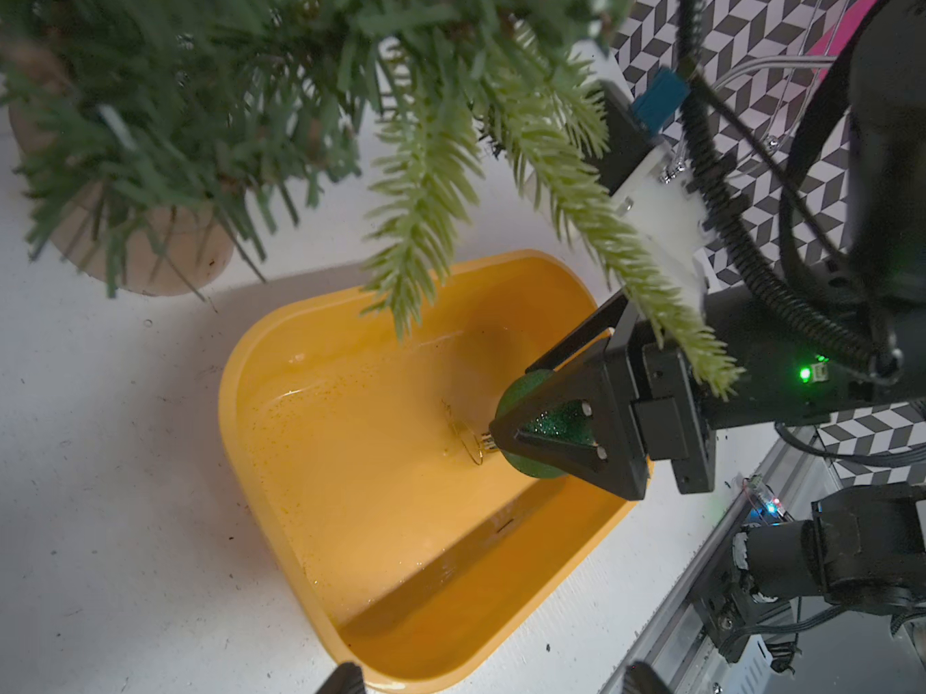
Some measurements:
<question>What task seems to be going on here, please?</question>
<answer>Decorating an artificial Christmas tree</answer>
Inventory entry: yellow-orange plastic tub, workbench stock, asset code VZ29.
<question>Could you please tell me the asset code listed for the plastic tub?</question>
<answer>The asset code listed for the plastic tub is VZ29.</answer>
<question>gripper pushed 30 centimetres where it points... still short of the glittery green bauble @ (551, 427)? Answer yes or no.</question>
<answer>no</answer>
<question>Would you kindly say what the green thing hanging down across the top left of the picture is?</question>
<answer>Artificial evergreen branches</answer>
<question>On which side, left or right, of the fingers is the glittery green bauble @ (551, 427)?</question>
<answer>right</answer>
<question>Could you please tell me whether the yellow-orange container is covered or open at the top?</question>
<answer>The container is open at the top.</answer>
